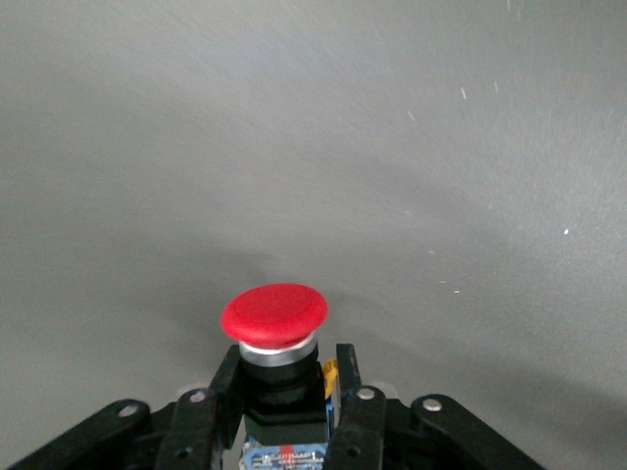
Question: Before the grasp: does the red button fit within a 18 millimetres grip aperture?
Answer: no

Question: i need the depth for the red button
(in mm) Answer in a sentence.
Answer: The image puts the red button at a depth of 131 millimetres.

